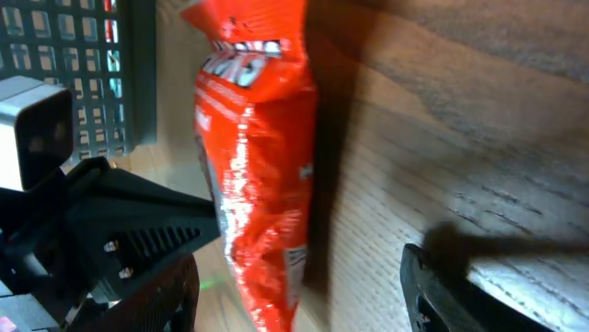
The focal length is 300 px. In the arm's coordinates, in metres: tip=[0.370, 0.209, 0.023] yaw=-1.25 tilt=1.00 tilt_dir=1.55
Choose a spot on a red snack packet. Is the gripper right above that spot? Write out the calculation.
Red snack packet: pixel (254, 88)
Where the gripper would land: (367, 249)
Offset right in the picture: about -0.021 m
Offset up in the picture: about 0.060 m
Picture right, in the arm's axes = (cos(yaw), sin(yaw)) = (cos(-1.25), sin(-1.25)) = (0.315, -0.949)
Picture up, in the arm's axes = (-sin(yaw), cos(yaw)) = (0.949, 0.315)
Move = offset right * picture right + offset up * picture up = -0.021 * (0.315, -0.949) + 0.060 * (0.949, 0.315) = (0.050, 0.039) m
New position = tip + move = (0.370, 0.209) + (0.050, 0.039) = (0.420, 0.248) m
Distance to move = sqrt(0.050^2 + 0.039^2) = 0.063 m
Lined up (within 0.02 m)? 0.063 >= 0.02, so no
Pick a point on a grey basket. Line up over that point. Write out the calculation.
Grey basket: pixel (76, 45)
Where the gripper would land: (367, 249)
Offset right in the picture: about -0.377 m
Offset up in the picture: about 0.139 m
Picture right, in the arm's axes = (cos(yaw), sin(yaw)) = (cos(-1.25), sin(-1.25)) = (0.315, -0.949)
Picture up, in the arm's axes = (-sin(yaw), cos(yaw)) = (0.949, 0.315)
Move = offset right * picture right + offset up * picture up = -0.377 * (0.315, -0.949) + 0.139 * (0.949, 0.315) = (0.013, 0.402) m
New position = tip + move = (0.370, 0.209) + (0.013, 0.402) = (0.383, 0.611) m
Distance to move = sqrt(0.013^2 + 0.402^2) = 0.402 m
Lined up already (within 0.02 m)? 0.402 >= 0.02, so no
